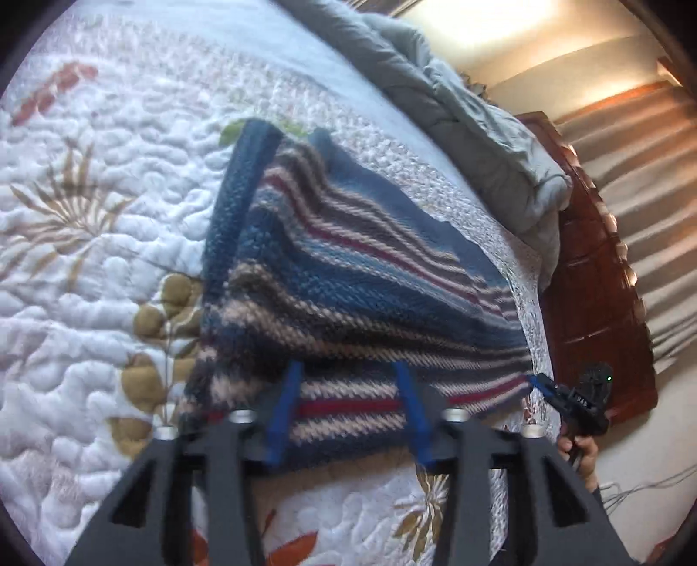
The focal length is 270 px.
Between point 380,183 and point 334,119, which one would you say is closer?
point 380,183

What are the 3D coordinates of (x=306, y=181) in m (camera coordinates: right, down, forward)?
(-0.027, -0.074, 0.160)

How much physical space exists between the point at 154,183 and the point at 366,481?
22.9cm

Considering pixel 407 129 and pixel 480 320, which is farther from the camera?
pixel 407 129

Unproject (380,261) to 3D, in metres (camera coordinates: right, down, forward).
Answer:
(0.021, -0.023, 0.176)

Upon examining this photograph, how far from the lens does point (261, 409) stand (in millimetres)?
80

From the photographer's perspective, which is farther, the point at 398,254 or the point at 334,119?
the point at 334,119

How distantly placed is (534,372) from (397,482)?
23.92 inches

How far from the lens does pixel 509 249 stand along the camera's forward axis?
0.705m

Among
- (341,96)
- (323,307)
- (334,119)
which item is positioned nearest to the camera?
(323,307)

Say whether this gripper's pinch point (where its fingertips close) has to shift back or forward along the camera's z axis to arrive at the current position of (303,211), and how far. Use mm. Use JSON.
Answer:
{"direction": "forward", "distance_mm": 25}

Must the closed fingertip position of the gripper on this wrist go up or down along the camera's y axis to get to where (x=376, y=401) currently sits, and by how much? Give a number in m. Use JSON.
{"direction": "down", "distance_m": 0.027}

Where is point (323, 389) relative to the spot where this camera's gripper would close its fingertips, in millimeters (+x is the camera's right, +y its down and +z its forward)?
(-12, 13, 1)

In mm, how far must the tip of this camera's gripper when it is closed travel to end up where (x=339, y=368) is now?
13

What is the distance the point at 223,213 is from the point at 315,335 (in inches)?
3.12

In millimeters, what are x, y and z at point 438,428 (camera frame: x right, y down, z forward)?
(28, 42, 73)

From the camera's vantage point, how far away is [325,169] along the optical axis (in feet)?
0.615

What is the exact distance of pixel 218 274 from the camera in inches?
4.31

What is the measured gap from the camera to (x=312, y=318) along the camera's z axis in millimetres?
128

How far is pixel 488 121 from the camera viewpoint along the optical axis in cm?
60.1

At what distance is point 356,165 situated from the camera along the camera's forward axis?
24.0 cm

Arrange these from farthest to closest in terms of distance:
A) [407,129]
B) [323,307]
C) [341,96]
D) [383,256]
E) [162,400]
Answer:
[407,129] > [341,96] > [383,256] > [323,307] > [162,400]

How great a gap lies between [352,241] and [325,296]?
0.171ft

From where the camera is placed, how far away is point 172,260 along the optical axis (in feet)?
0.373

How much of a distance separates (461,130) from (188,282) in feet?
2.517

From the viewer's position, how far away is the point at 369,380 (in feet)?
0.493

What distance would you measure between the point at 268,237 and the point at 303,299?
3.5 centimetres
